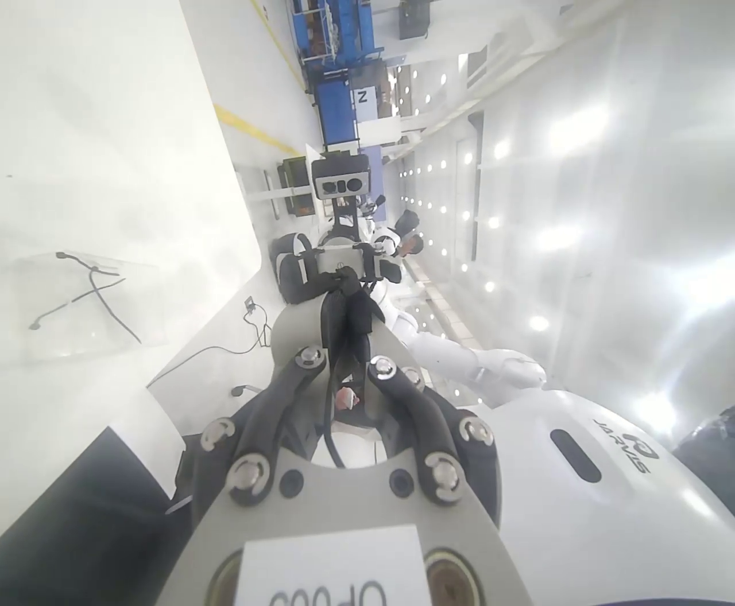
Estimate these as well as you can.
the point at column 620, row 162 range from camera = 3.44 m.
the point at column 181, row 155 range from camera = 0.42 m.
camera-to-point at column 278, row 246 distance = 2.44 m.
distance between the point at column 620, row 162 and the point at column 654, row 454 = 4.93 m.
